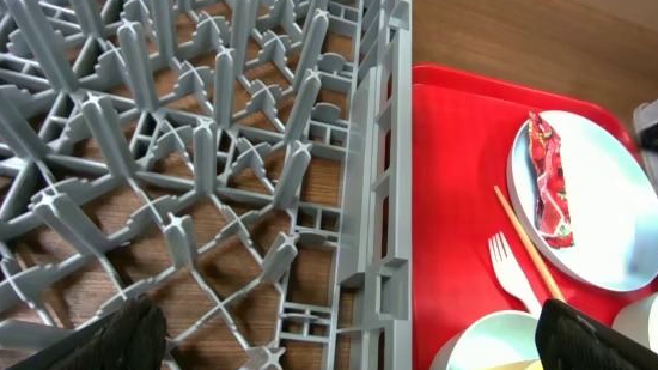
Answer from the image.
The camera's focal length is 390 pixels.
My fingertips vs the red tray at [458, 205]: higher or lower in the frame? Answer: lower
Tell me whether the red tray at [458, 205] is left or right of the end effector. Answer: right
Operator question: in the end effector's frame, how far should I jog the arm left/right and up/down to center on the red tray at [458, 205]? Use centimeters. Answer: right by 9.4cm, down by 9.6cm
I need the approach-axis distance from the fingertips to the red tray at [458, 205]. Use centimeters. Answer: ~22.7cm
